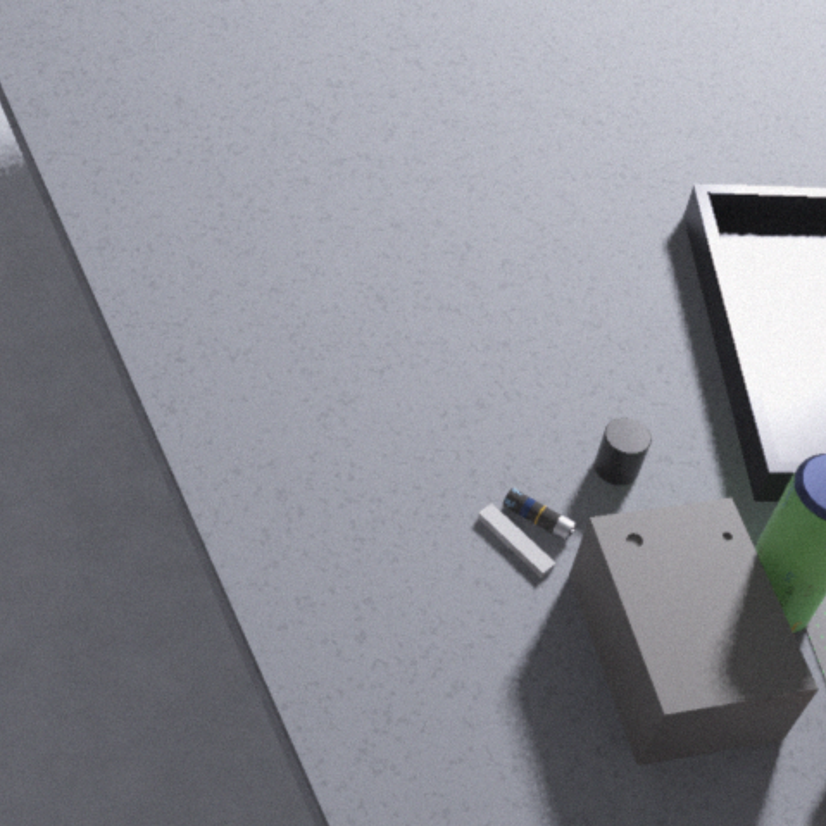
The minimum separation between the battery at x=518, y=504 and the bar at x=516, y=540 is 6 millimeters.
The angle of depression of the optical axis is 50°.
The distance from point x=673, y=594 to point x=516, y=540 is 127 millimeters.
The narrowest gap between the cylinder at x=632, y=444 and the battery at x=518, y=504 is 51 millimeters.
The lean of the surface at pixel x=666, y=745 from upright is 0°.
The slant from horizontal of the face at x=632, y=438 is 0°.
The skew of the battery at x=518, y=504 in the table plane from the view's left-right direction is 33°.
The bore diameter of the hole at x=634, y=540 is 11 millimeters.
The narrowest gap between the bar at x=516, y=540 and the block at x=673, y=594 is 11 millimeters.
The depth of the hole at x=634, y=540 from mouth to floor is 3 millimeters.
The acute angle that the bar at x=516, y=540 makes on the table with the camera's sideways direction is 48°.
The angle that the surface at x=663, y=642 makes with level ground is 0°.
